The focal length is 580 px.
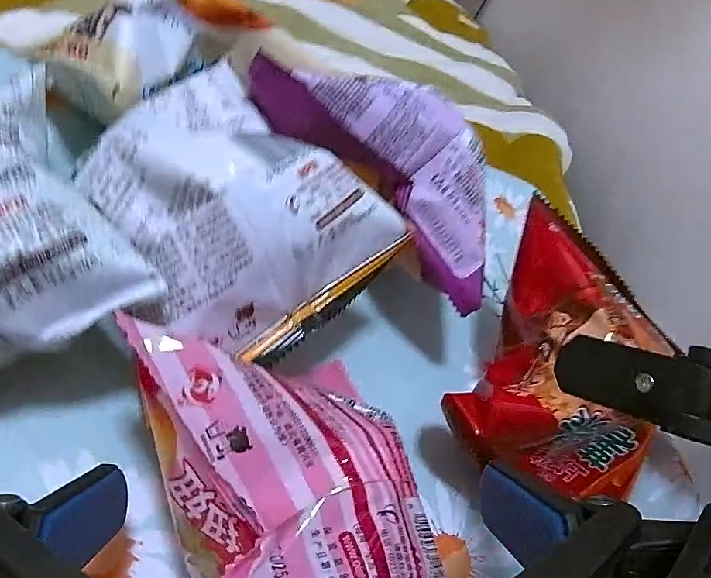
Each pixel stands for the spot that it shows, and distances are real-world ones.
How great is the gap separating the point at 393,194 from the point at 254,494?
145mm

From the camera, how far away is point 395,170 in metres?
0.225

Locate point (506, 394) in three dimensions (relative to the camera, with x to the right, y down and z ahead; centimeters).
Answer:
(5.8, 3.9, 21.3)

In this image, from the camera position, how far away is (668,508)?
22.5cm

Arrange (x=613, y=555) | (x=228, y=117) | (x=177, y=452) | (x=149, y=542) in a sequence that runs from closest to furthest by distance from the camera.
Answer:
(x=613, y=555) → (x=177, y=452) → (x=149, y=542) → (x=228, y=117)

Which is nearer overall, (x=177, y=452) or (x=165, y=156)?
(x=177, y=452)

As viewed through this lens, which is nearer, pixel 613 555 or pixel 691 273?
pixel 613 555

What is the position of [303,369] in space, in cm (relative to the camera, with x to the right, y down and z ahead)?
(-2.0, 3.2, 22.9)

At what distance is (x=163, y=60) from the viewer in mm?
207

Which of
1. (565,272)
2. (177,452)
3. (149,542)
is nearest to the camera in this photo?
(177,452)

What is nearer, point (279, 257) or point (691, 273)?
point (279, 257)

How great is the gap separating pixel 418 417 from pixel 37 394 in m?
0.151

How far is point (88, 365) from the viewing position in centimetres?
18.6

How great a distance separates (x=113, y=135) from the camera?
176 millimetres

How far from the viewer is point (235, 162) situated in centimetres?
17.4

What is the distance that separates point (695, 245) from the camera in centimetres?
79.0

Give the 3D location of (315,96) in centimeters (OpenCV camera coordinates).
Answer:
(-1.4, -7.2, 20.8)

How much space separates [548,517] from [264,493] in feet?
0.201

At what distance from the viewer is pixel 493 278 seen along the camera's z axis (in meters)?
0.320

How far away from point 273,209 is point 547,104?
110.8 cm

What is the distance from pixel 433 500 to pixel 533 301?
0.298ft

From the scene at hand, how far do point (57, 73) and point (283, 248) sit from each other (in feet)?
0.443

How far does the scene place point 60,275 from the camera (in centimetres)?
13.8
